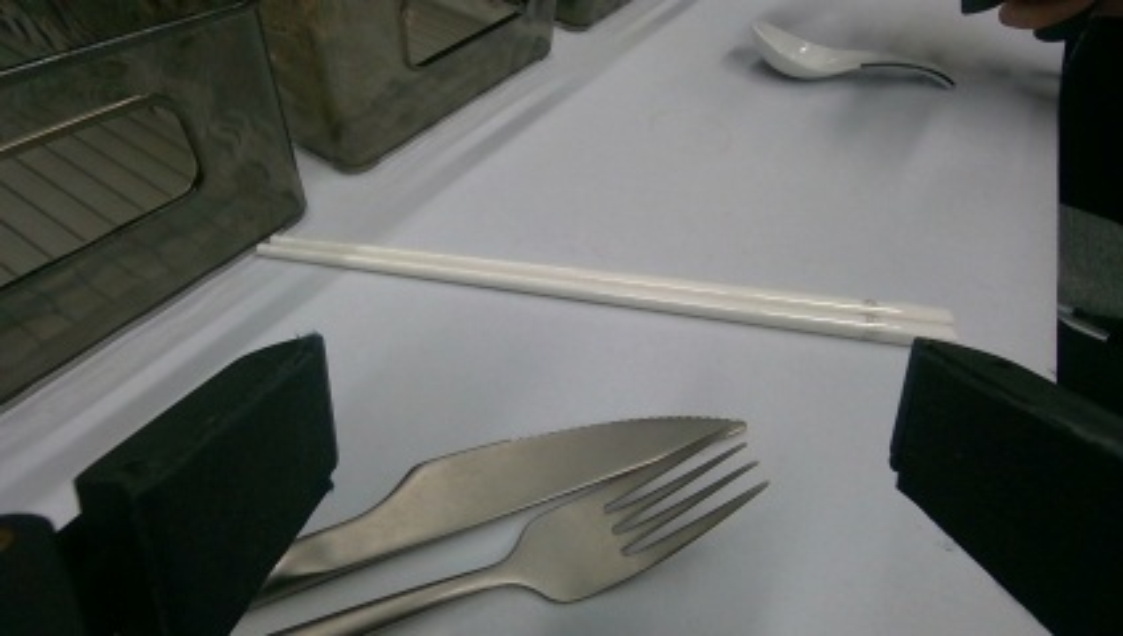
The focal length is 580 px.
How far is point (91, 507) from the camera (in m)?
0.05
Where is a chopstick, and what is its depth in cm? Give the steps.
Pixel: (875, 321)
Opposite edges: (257, 254), (952, 329)
Apparent span = sqrt((952 - 257)^2 + (329 - 254)^2) = 699 px
Real span: about 25.4 cm
Distance from the camera = focal length * real span / apparent span = 580 * 25.4 / 699 = 21.1 cm
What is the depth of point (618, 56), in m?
0.32
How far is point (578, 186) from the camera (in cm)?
24.5
